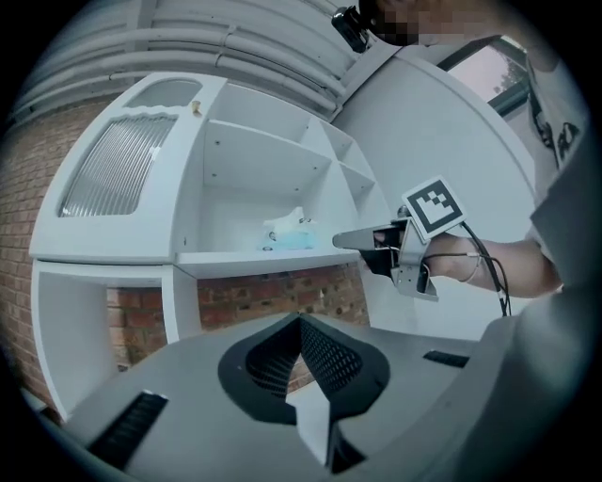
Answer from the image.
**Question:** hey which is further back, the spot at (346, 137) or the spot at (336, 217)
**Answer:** The more distant is the spot at (346, 137).

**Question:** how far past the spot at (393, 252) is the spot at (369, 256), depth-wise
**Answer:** It's 3.3cm farther away.

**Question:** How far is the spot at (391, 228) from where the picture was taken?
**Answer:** Depth: 16.9cm.

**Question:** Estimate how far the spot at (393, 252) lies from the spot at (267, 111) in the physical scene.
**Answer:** They're about 67.0cm apart.

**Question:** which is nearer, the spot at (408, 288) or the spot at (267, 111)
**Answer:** That would be the spot at (408, 288).

